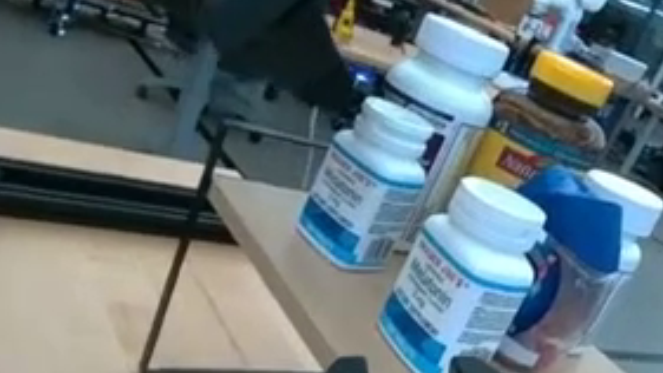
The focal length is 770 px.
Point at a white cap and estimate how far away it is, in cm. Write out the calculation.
Location: (454, 41)
Endpoints: (421, 29), (500, 65)
Size in pixels = √((500 - 421)² + (65 - 29)²) = 87 px
Actual size ≈ 4.8 cm
Distance = focal length × actual size / size in pixels = 770 × 4.8 / 87 = 42.5 cm
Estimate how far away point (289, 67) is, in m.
0.329
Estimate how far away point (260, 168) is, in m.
3.465
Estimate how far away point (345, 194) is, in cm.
40.7
